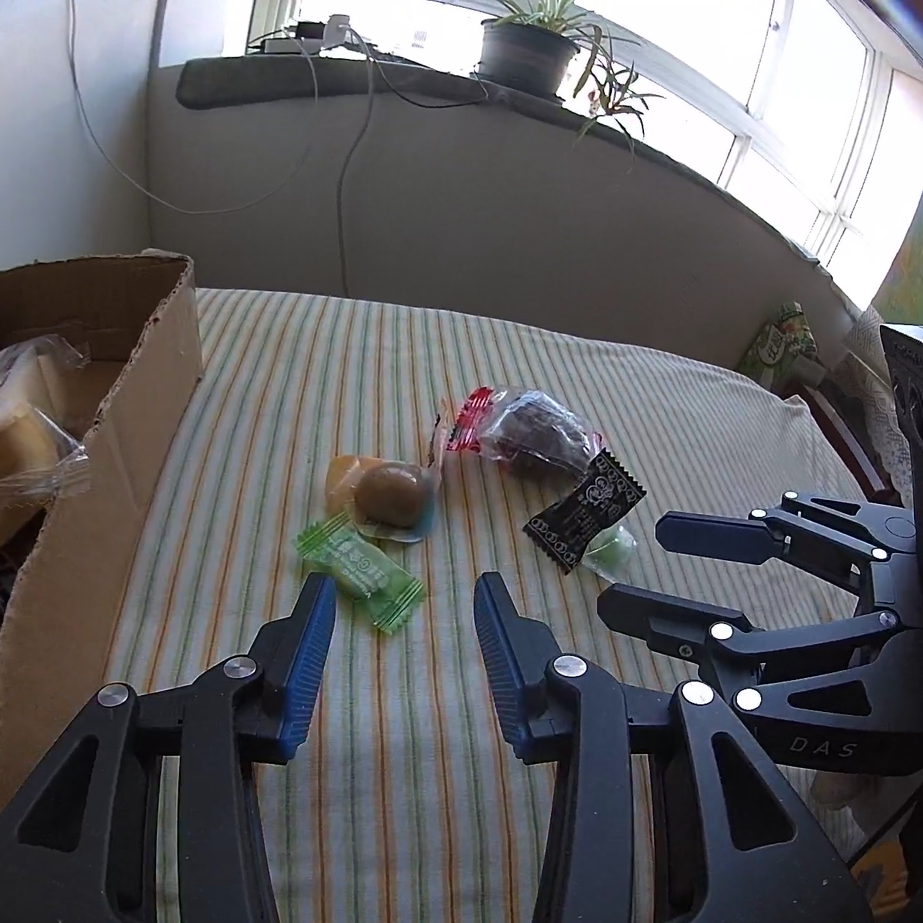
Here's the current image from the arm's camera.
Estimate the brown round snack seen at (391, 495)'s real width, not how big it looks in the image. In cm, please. 2.6cm.
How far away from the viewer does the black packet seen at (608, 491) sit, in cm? 17.3cm.
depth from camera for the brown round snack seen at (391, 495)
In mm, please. 164mm.
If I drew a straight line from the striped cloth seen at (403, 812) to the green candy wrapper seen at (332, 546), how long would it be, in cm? 9.3cm.
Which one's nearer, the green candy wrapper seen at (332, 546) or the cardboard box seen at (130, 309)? The green candy wrapper.
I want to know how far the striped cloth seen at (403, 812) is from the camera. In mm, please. 100mm.
